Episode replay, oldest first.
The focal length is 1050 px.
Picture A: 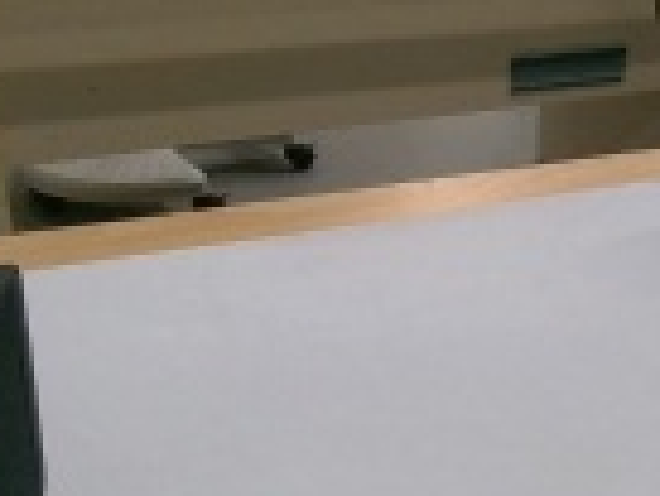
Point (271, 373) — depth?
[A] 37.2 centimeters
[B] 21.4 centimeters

[A] 37.2 centimeters

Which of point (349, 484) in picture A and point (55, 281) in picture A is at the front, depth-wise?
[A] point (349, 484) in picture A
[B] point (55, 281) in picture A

[A] point (349, 484) in picture A

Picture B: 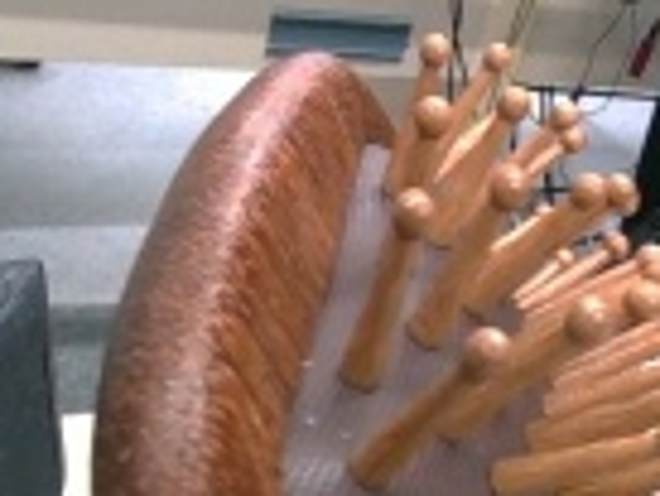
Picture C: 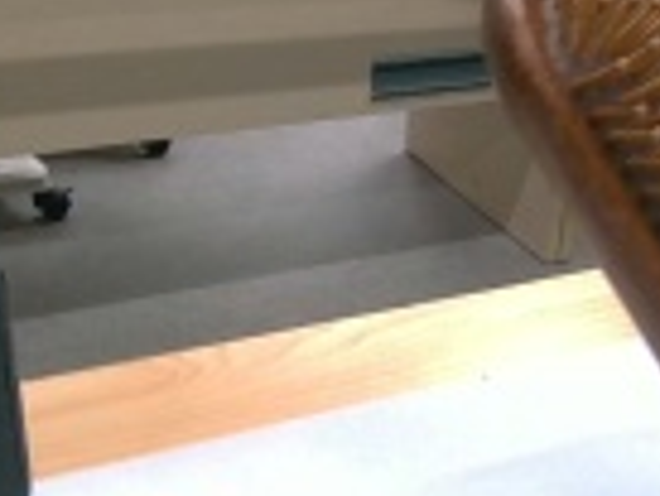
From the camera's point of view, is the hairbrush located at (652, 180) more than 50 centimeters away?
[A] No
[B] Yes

[A] No

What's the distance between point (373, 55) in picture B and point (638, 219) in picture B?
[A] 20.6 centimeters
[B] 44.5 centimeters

[B] 44.5 centimeters

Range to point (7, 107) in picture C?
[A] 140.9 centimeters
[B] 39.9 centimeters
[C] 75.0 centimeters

[A] 140.9 centimeters

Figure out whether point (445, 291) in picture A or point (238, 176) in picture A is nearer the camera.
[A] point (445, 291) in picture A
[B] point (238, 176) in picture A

[A] point (445, 291) in picture A

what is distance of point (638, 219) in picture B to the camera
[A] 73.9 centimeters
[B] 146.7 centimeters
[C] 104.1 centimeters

[B] 146.7 centimeters

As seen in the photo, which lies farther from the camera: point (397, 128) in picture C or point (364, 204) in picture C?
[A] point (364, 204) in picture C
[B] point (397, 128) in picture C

[B] point (397, 128) in picture C

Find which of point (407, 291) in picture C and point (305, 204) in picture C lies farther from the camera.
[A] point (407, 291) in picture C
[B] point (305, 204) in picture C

[B] point (305, 204) in picture C

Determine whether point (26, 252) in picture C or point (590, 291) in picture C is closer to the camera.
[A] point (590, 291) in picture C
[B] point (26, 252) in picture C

[A] point (590, 291) in picture C

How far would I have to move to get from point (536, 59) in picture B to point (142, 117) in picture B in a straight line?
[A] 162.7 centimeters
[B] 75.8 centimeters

[B] 75.8 centimeters

